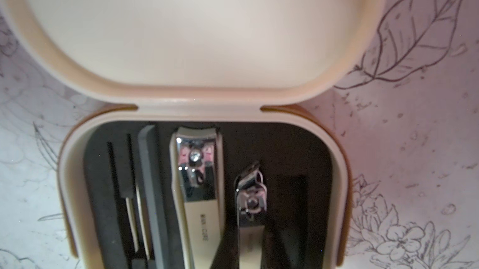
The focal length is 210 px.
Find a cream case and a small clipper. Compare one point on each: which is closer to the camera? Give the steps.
Cream case: pixel (190, 25), depth ≈ 6.1 cm
Small clipper: pixel (251, 190), depth ≈ 8.3 cm
Comparison: 6.1 < 8.3
Closer to the camera: cream case
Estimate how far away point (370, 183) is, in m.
0.10
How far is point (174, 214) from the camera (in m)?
0.09
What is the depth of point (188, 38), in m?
0.06
